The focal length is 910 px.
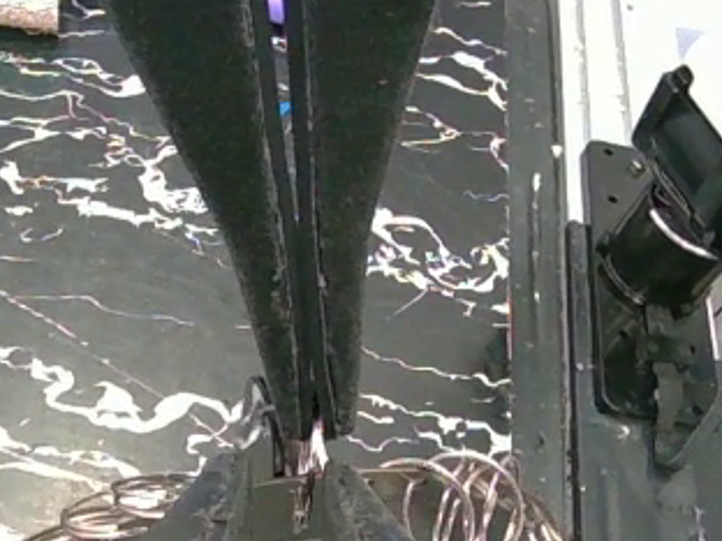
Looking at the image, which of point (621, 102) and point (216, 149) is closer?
point (216, 149)

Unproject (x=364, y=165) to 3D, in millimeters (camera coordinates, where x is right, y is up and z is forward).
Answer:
(0, 13, 112)

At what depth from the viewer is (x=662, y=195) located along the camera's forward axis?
48.9cm

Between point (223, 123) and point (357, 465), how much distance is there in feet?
1.155

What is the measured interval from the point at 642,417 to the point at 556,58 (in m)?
0.289

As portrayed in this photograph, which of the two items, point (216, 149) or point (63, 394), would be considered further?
point (63, 394)

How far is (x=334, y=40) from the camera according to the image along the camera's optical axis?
101mm

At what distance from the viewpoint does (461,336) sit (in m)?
0.500

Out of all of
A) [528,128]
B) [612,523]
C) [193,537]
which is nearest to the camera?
[193,537]

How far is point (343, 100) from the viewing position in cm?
10.6

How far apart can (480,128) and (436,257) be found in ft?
0.375

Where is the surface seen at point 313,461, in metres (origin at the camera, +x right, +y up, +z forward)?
(-0.008, -0.031, 0.143)

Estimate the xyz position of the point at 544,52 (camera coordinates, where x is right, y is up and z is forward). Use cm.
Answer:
(13.0, 15.4, 67.6)

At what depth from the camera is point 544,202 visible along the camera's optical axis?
23.01 inches

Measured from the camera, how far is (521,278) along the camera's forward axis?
539mm

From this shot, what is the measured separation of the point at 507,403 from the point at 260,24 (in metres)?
0.403

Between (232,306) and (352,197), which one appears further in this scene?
(232,306)

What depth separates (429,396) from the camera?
472mm

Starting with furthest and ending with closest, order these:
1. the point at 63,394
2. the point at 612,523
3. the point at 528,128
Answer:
the point at 528,128
the point at 612,523
the point at 63,394

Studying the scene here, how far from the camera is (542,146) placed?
24.22 inches

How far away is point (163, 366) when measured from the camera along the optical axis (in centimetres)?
44.6

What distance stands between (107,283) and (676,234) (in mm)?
298

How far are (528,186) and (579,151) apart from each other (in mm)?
51
